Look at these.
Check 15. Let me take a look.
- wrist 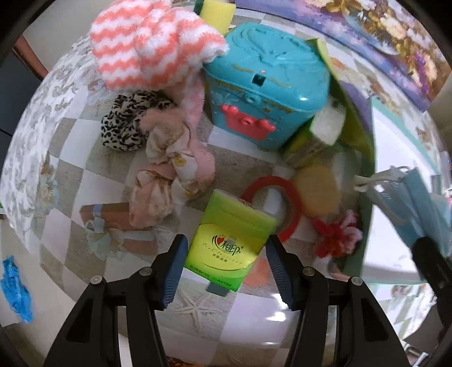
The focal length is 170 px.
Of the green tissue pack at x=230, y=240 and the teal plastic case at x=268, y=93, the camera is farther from the green tissue pack.
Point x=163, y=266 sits 3.2in from the camera.
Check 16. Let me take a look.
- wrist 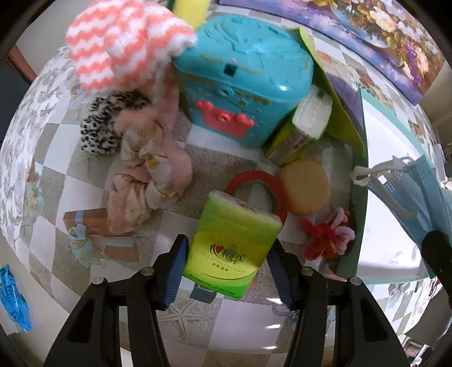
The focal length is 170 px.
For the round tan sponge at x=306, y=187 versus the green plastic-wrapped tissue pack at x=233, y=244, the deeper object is the round tan sponge.
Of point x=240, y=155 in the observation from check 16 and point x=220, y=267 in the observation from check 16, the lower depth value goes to point x=220, y=267 in the observation from check 16.
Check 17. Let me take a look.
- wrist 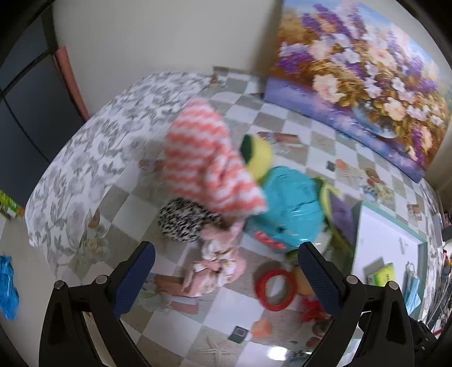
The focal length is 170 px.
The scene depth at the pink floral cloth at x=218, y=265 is 7.6in.
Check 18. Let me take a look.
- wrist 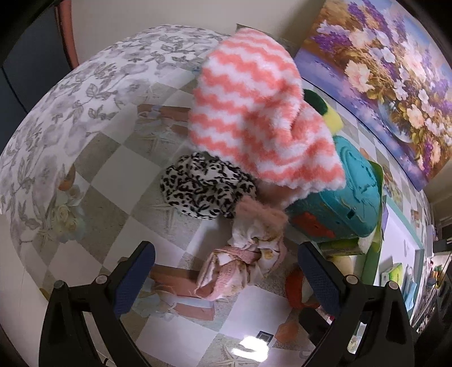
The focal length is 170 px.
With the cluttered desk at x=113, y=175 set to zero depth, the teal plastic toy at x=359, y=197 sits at -2.2in.
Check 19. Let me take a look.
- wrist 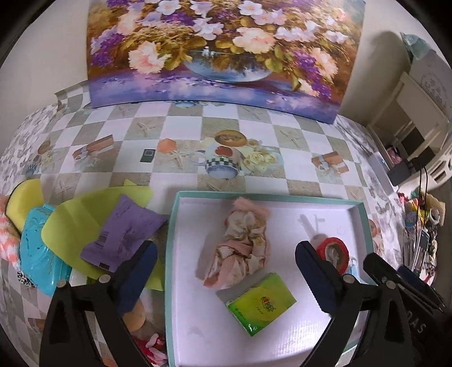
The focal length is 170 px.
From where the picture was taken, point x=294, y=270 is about 7.6in away.
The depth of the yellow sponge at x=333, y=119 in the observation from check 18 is 4.4in.
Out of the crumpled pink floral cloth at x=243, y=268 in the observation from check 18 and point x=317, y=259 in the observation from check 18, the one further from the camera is the crumpled pink floral cloth at x=243, y=268 in the observation from check 18.
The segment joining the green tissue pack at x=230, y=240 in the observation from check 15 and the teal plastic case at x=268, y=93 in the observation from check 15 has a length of 3.6in.
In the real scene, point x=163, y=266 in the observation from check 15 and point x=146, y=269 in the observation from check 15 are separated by 0.4in, point to point.
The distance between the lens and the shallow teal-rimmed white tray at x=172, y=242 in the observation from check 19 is 6.7in.
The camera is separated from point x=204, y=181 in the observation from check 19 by 9.2in.
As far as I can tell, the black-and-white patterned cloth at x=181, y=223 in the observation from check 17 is 8.7in from the camera.
